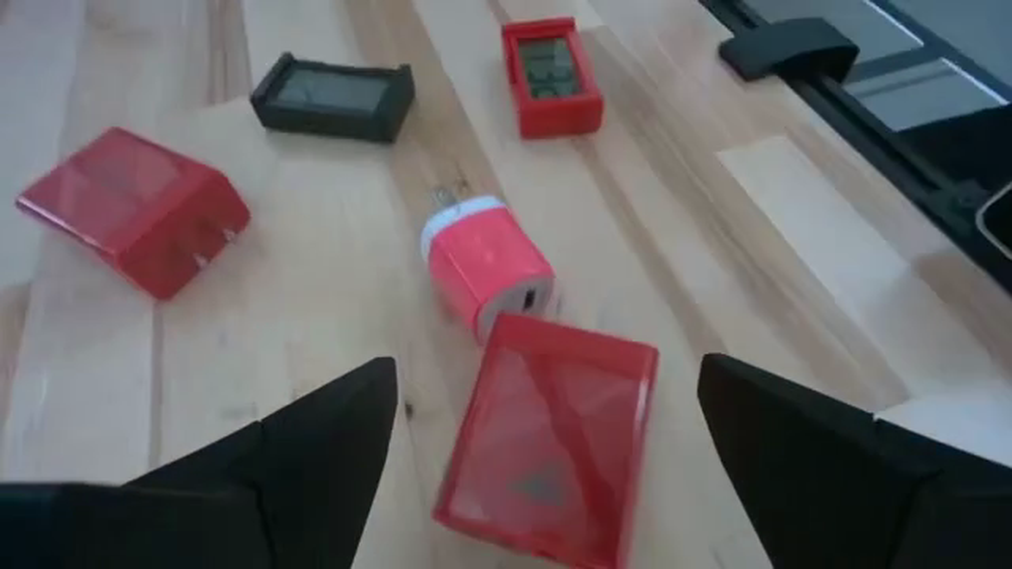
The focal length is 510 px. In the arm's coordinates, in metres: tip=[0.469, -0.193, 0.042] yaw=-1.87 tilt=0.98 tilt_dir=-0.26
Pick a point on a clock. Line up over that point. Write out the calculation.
Clock: pixel (554, 86)
Where the gripper would land: (555, 422)
Offset right in the image ≈ 0.007 m
Offset up in the image ≈ 0.152 m
Image right, in the arm's axes = (cos(yaw), sin(yaw)) = (cos(-1.87), sin(-1.87)) = (-0.295, -0.956)
Image up, in the arm's axes = (-sin(yaw), cos(yaw)) = (0.956, -0.295)
Move = offset right * image right + offset up * image up = 0.007 * (-0.295, -0.956) + 0.152 * (0.956, -0.295) = (0.143, -0.052) m
New position = tip + move = (0.469, -0.193) + (0.143, -0.052) = (0.612, -0.245) m
Distance to move = sqrt(0.143^2 + (-0.052)^2) = 0.152 m
Already lined up (within 0.02 m)? 0.152 >= 0.02, so no
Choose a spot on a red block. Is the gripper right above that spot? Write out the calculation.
Red block: pixel (146, 204)
Where the gripper would land: (555, 422)
Offset right in the image ≈ -0.137 m
Offset up in the image ≈ 0.076 m
Image right, in the arm's axes = (cos(yaw), sin(yaw)) = (cos(-1.87), sin(-1.87)) = (-0.295, -0.956)
Image up, in the arm's axes = (-sin(yaw), cos(yaw)) = (0.956, -0.295)
Move = offset right * image right + offset up * image up = -0.137 * (-0.295, -0.956) + 0.076 * (0.956, -0.295) = (0.113, 0.109) m
New position = tip + move = (0.469, -0.193) + (0.113, 0.109) = (0.582, -0.084) m
Distance to move = sqrt(0.113^2 + 0.109^2) = 0.157 m
Lined up (within 0.02 m)? 0.157 >= 0.02, so no
